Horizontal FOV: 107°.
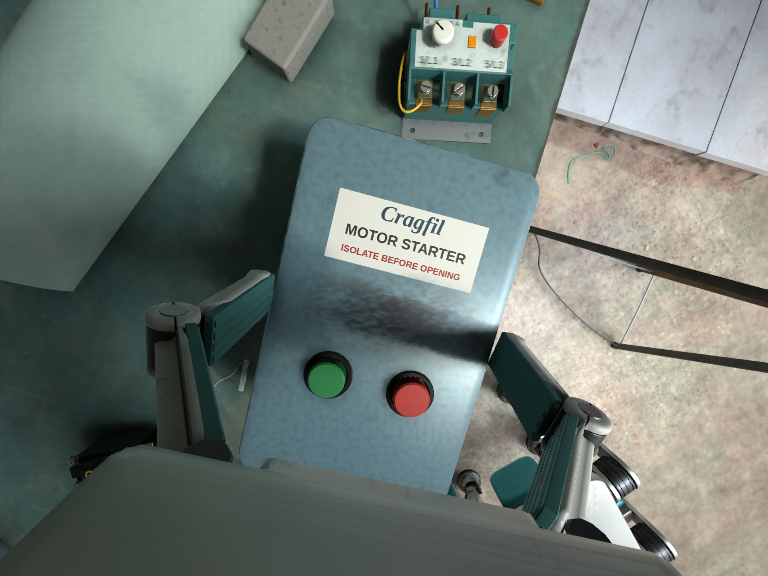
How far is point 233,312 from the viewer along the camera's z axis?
0.409 feet

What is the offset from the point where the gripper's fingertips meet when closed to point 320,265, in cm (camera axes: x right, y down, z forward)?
(-3.9, -3.4, -0.2)

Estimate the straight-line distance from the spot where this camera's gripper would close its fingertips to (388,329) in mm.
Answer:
6

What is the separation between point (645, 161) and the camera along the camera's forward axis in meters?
1.067

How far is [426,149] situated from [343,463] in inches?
7.85

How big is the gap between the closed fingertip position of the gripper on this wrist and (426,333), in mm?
26

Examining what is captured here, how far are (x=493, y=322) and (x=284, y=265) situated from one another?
13.1 centimetres

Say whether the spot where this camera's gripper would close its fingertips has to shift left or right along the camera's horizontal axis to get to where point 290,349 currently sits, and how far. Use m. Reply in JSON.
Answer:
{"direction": "left", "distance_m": 0.058}

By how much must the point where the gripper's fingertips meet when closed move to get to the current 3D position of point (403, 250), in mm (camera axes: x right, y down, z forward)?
(10, -43, -2)

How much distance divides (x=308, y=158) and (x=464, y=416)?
183 millimetres

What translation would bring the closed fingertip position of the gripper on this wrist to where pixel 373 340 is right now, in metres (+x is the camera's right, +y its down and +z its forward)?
(-0.008, 0.012, 0.004)

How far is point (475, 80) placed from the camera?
0.221m

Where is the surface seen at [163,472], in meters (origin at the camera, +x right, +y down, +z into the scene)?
(-0.032, 0.027, 0.042)

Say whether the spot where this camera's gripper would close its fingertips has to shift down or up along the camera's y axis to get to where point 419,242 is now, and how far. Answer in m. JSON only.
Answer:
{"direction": "up", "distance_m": 0.047}

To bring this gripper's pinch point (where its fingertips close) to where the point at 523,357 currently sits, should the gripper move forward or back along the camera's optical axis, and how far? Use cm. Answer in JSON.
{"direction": "back", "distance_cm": 2.4}

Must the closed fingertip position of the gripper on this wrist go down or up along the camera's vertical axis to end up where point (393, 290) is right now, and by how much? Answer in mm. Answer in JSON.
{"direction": "up", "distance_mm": 19}

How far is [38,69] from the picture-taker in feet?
0.635

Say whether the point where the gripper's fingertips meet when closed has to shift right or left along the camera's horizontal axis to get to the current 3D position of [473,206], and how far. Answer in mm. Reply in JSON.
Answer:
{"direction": "right", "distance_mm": 51}

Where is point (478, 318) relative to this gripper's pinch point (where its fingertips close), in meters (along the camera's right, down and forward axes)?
(0.057, -0.002, 0.005)

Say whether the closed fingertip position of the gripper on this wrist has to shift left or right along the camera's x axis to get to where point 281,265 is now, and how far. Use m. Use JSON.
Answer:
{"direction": "left", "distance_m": 0.062}
